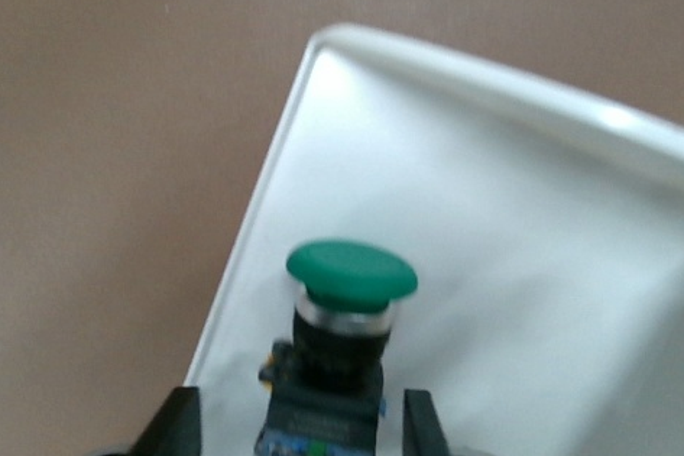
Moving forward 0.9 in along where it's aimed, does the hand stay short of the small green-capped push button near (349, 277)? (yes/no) No.
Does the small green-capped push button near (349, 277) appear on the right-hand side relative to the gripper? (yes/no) Yes.
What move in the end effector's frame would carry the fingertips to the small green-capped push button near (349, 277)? Right 0.5 in; up 1.6 in; forward 0.4 in.
